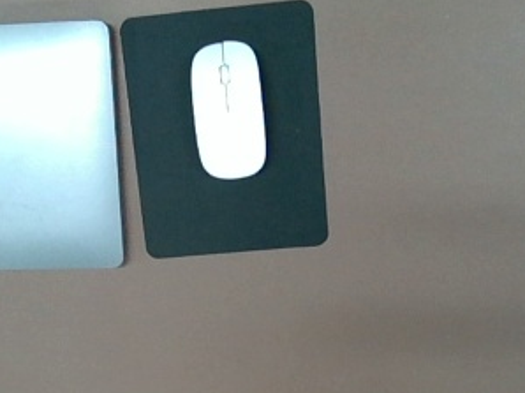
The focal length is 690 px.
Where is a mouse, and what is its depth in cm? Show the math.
Pixel: (228, 108)
Edge pixels: (221, 41), (235, 178)
Apparent span = sqrt((235 - 221)^2 + (178 - 41)^2) = 138 px
Real span ≈ 11.4 cm
Depth = focal length * real span / apparent span = 690 * 11.4 / 138 = 57.0 cm
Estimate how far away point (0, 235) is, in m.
0.61
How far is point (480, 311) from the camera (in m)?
0.62
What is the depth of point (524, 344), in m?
0.62
